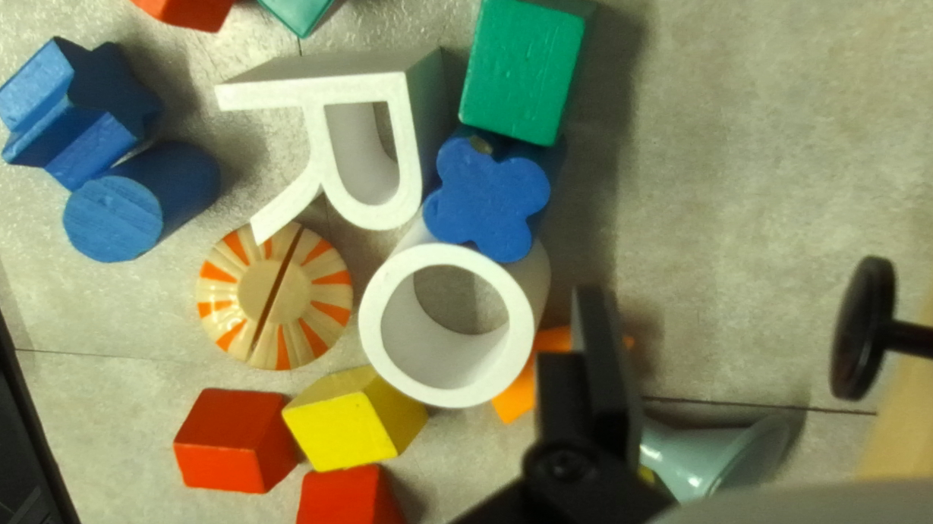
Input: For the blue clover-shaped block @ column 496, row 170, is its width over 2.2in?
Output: no
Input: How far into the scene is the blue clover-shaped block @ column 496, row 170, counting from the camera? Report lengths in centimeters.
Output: approx. 25.0cm
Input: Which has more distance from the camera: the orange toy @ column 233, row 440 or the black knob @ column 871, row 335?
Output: the orange toy
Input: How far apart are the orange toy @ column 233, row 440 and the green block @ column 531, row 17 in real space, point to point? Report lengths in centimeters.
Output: approx. 21.9cm
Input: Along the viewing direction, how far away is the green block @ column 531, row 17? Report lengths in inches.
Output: approx. 9.2in
